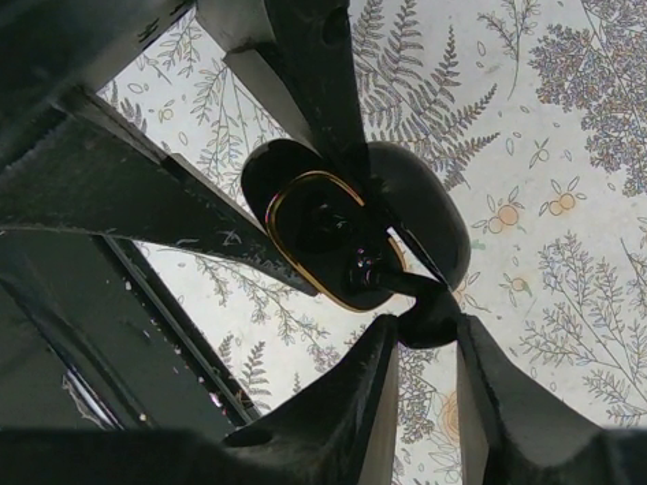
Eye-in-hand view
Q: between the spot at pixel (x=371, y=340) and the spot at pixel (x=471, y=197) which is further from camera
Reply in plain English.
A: the spot at pixel (x=471, y=197)
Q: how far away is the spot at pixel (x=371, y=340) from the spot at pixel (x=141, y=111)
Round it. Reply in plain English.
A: 29 cm
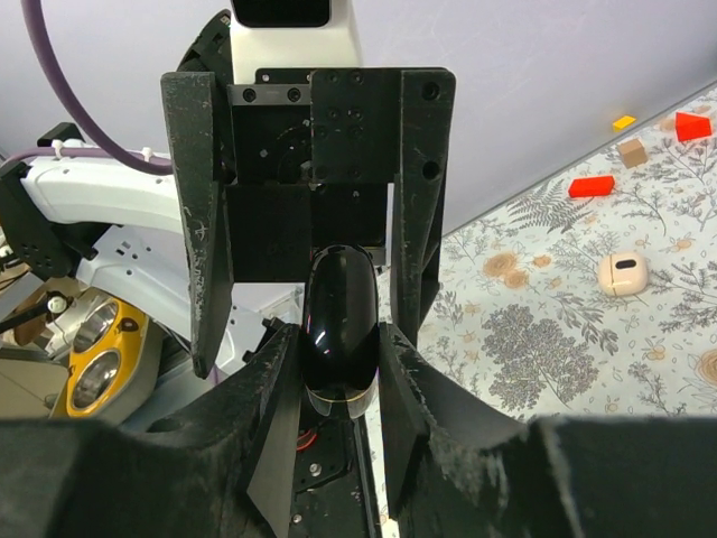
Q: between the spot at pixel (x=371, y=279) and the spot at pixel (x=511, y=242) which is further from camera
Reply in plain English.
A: the spot at pixel (x=511, y=242)
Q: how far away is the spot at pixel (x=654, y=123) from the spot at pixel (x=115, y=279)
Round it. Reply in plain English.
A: 72 cm
